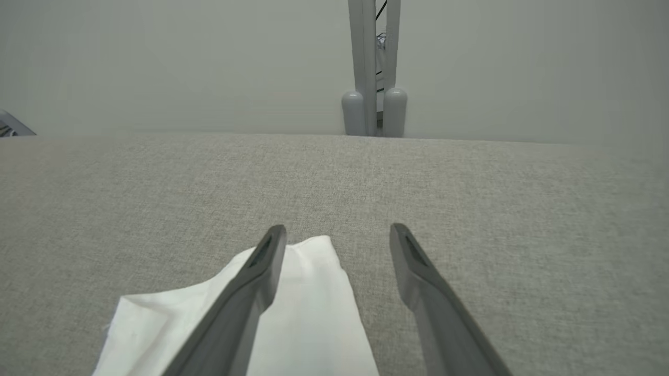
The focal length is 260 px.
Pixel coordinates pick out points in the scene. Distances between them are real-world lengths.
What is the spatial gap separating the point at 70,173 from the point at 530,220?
384 millimetres

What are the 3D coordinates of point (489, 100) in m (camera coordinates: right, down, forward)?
(0.245, -0.172, 0.402)

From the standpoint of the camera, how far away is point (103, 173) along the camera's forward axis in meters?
0.233

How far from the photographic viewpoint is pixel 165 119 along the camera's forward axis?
0.581m

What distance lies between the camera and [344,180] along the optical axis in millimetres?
174

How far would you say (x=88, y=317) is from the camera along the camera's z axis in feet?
0.457

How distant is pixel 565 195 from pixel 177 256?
227 mm

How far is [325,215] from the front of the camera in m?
0.156

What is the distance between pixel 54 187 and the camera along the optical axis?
237 mm

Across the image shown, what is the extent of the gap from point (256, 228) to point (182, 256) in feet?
0.153

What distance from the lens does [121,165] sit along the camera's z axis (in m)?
0.236

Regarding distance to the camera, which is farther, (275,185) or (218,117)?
(218,117)

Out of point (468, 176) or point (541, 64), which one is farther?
point (541, 64)

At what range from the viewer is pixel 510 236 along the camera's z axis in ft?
0.426

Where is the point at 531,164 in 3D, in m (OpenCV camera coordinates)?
(0.125, -0.028, 0.161)

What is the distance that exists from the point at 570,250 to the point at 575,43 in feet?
1.160

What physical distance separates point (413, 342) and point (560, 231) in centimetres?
9.5

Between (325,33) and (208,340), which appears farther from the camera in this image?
(325,33)

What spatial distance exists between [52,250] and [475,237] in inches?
11.08

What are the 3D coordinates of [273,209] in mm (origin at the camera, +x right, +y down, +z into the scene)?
(-39, 0, 166)

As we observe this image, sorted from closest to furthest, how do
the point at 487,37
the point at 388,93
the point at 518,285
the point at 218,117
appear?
the point at 518,285 → the point at 487,37 → the point at 388,93 → the point at 218,117

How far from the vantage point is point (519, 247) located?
126 mm

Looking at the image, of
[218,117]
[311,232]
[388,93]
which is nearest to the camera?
[311,232]
